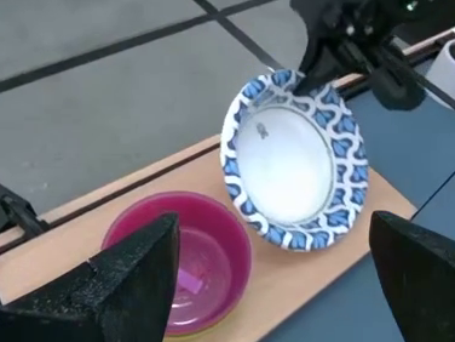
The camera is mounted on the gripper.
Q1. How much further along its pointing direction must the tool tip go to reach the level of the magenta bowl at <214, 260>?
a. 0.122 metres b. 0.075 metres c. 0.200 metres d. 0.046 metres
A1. c. 0.200 metres

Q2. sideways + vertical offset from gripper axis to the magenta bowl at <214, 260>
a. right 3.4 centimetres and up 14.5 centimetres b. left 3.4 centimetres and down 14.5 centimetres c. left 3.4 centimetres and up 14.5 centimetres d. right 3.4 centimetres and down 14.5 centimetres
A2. b. left 3.4 centimetres and down 14.5 centimetres

